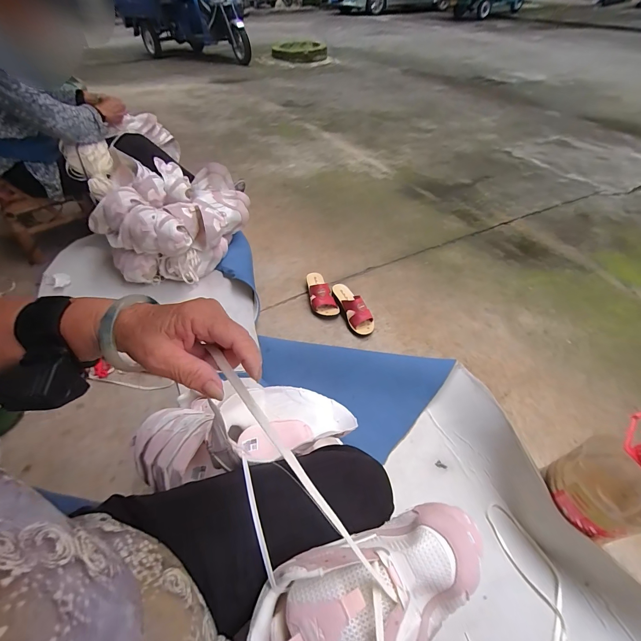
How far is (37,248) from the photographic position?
123.7 centimetres

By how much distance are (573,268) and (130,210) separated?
5.619 ft

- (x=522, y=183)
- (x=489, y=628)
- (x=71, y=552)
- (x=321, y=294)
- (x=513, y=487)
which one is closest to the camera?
(x=71, y=552)

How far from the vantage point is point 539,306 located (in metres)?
1.188

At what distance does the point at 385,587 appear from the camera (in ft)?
0.981

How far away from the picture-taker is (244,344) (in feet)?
0.793

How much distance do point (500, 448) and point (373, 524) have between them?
543mm

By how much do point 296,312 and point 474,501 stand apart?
74.2 cm

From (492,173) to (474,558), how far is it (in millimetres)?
2187

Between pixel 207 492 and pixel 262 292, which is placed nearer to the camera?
pixel 207 492

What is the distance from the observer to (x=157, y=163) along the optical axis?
3.910ft

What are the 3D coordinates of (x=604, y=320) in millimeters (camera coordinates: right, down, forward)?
(1002, 1, 1142)

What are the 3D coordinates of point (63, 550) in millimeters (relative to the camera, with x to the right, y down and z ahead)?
(-154, 138, 194)

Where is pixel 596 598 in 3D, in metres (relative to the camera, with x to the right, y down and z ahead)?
(0.524, 0.526, 0.613)

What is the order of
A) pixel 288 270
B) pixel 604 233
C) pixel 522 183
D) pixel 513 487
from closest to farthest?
pixel 513 487
pixel 288 270
pixel 604 233
pixel 522 183

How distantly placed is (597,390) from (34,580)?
123.3 cm

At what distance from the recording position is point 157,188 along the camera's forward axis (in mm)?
1143

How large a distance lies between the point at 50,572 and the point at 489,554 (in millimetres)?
784

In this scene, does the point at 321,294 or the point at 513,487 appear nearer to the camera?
the point at 513,487

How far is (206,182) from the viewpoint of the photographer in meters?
1.204

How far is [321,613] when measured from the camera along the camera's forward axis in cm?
29.4

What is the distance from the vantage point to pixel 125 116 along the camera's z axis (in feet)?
3.917
